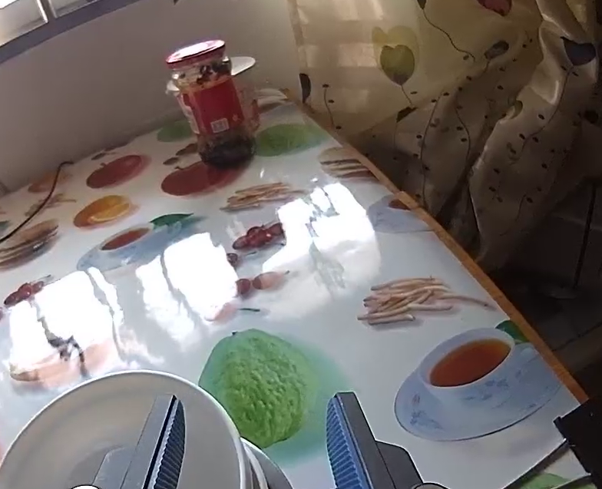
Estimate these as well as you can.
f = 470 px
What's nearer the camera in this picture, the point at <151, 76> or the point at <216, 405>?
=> the point at <216, 405>
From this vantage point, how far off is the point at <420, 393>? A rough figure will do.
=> around 244 millimeters
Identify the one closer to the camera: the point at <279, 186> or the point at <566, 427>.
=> the point at <566, 427>
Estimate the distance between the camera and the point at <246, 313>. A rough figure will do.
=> around 324 millimeters
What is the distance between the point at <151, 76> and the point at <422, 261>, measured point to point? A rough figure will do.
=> around 533 millimeters
